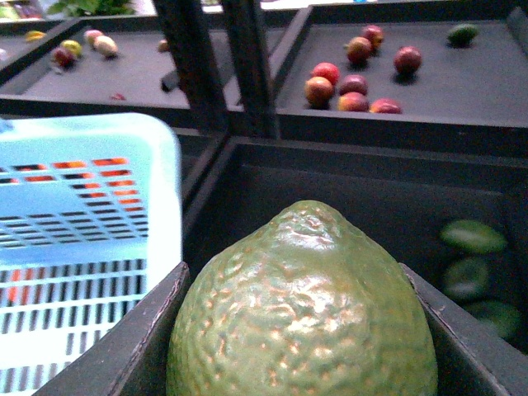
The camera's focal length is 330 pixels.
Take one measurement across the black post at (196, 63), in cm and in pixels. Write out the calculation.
True size ≈ 8.6 cm
Edges: (177, 70), (214, 58)
Apparent size = √((214 − 177)² + (70 − 58)²) = 39 px
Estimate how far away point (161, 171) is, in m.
0.223
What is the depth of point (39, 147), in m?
0.236
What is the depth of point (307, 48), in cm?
116.1
